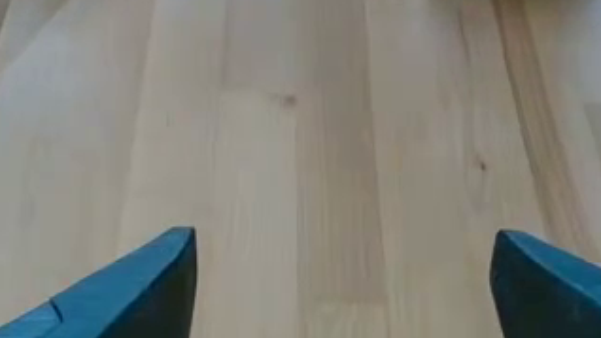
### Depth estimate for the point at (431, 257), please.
0.336m, roughly.

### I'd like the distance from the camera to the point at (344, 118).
It's 0.375m away.

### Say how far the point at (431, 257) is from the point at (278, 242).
Looks like 0.084m.

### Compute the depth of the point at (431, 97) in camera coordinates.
Somewhere near 0.390m.

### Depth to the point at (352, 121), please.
Roughly 0.374m.

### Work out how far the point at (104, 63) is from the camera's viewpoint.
The point at (104, 63) sits about 0.374m away.

